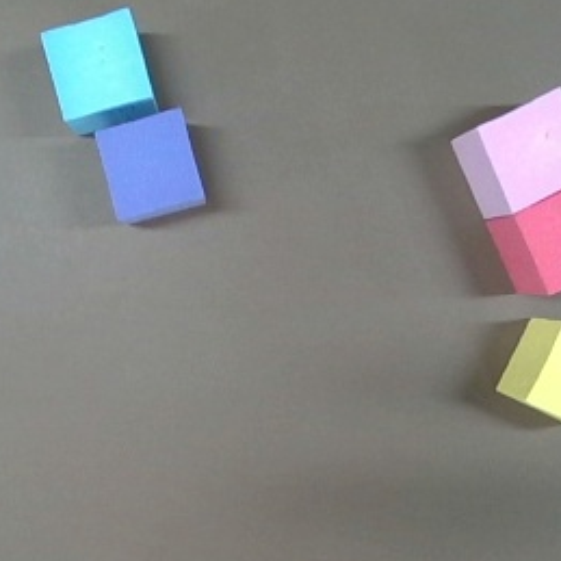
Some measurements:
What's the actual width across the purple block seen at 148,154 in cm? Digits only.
5.7
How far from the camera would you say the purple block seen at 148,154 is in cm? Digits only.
55.6
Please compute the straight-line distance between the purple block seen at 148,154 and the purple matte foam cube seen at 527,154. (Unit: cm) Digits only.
24.9
